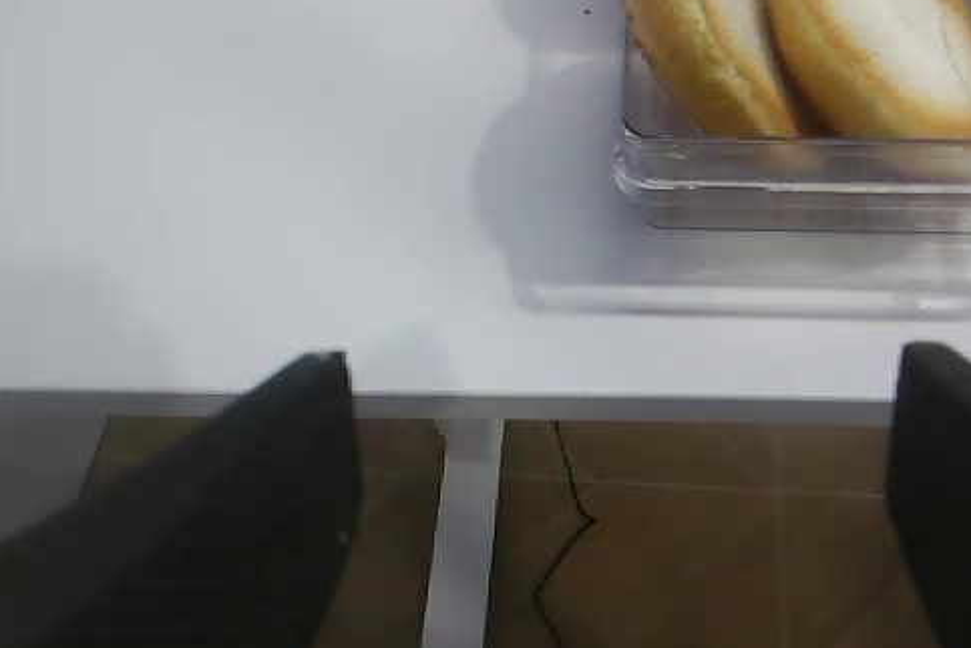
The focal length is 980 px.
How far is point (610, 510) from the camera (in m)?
1.040
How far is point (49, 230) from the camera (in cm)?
32.1
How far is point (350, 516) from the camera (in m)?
0.120
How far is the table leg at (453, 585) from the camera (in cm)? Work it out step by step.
Physical size ≈ 5.9 cm
Opposite edges: (429, 583), (487, 589)
Size in the image = √((487 − 429)² + (589 − 583)²) = 58 px
Distance = focal length × physical size ÷ size in the image = 980 × 5.9 ÷ 58 = 99.7 cm
